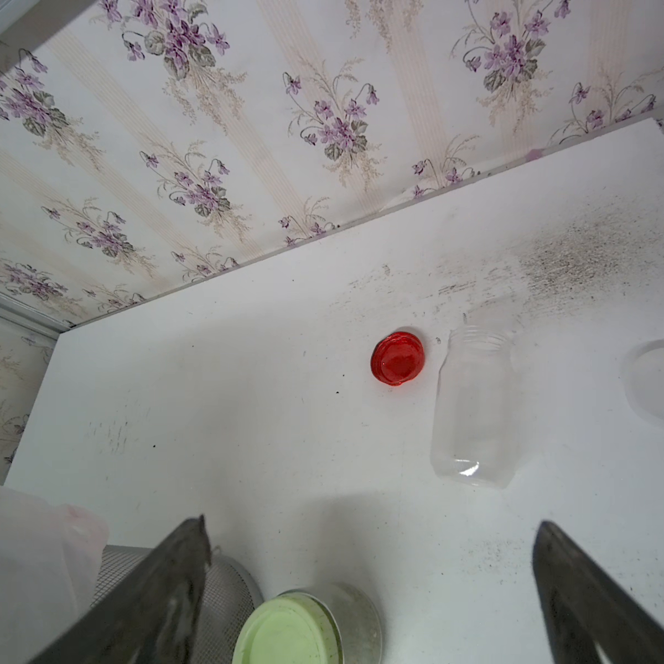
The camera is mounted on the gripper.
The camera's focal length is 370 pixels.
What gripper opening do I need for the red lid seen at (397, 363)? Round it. 7 centimetres
